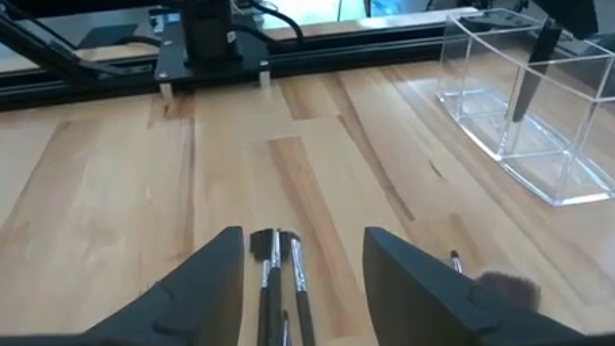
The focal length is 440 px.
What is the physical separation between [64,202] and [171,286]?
0.294m

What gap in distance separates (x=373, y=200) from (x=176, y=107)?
9.20 inches

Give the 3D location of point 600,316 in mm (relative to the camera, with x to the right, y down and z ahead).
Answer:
(148, 73, 237)

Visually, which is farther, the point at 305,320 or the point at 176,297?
the point at 305,320

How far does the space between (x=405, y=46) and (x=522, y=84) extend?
201 millimetres

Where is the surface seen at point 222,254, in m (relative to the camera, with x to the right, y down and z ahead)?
(-0.017, 0.016, 0.085)

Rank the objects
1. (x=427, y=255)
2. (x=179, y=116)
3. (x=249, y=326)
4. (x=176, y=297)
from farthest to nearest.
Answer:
(x=179, y=116), (x=249, y=326), (x=427, y=255), (x=176, y=297)

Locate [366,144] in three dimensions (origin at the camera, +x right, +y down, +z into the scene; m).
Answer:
(0.048, -0.024, 0.376)

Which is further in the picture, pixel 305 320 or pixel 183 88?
pixel 183 88

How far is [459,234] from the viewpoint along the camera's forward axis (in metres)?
0.287

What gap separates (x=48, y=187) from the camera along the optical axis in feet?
1.086

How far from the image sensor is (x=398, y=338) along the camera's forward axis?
0.087m

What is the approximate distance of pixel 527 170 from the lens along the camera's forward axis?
340mm

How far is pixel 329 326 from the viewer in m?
0.231

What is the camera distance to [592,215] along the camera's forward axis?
0.300 m

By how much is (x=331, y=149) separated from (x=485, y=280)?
0.531 feet

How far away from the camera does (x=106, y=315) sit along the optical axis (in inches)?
9.24

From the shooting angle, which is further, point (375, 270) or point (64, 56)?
point (64, 56)

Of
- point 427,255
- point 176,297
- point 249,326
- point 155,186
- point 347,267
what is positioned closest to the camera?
point 176,297

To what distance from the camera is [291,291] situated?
25.1 cm

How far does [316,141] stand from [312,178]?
0.171ft

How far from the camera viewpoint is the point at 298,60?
1.599ft

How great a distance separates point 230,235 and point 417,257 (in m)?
0.040
